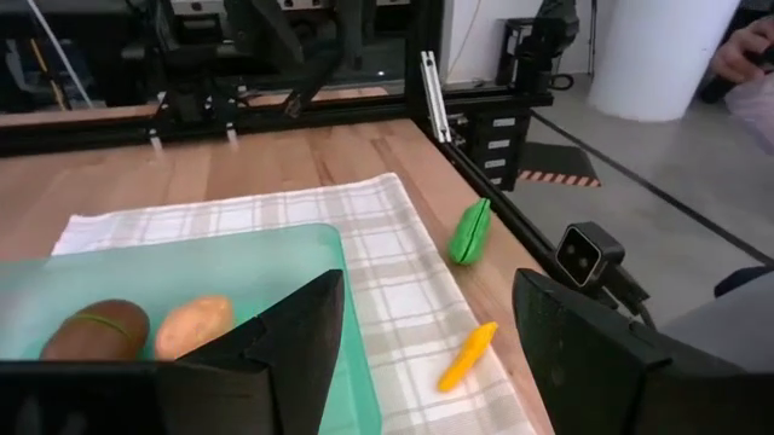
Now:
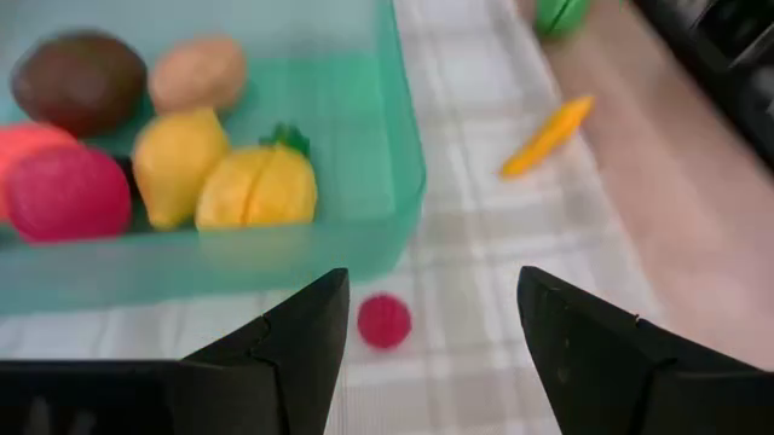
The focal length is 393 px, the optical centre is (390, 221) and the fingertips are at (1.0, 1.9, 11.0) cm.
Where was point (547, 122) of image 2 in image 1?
[467, 341]
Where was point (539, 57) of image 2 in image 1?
[456, 286]
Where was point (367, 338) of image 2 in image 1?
out of view
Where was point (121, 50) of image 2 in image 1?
[133, 314]
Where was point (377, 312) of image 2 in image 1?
out of view
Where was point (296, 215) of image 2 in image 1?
out of view
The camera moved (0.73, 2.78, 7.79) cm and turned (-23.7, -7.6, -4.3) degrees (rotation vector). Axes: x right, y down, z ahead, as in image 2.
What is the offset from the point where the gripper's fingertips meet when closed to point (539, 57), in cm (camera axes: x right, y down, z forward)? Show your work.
Match in image 1: (456, 286)
Lens distortion: small
Corrected for the turn = (456, 286) rotated by (23.7, 7.6, 4.3) degrees = (514, 127)
Shift in y = 127 - 57 = 70 px
Pixels from centre = 127 - 221 = -94 px
Depth = (focal length * move down - pixels from centre * move ahead) / shift = (393 * 2.78 - (-94) * 7.79) / 70 = (1092.54 - (-732.26)) / 70 = 1824.8 / 70 = 26.1 cm
Right of the camera: about 10.0 cm
Down from the camera: about -11.0 cm
From the fingertips = (right, down, depth) - fingertips = (10.0, -11.0, 26.1) - (1.0, 1.9, 11.0) = (9.0, -12.9, 15.1) cm
Between the fingers? no
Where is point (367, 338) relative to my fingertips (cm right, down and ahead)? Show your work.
Match in image 1: out of view, so can't triangulate
Depth by eye: about 16.1 cm
Right of the camera = (x - centre x) * depth / focal length = (367 - 390) * 16.1 / 393 = -0.9 cm
Down from the camera = (y - centre y) * depth / focal length = (338 - 221) * 16.1 / 393 = 4.8 cm
From the fingertips = (right, down, depth) - fingertips = (-0.9, 4.8, 16.1) - (1.0, 1.9, 11.0) = (-1.9, 2.9, 5.1) cm
Between the fingers? no
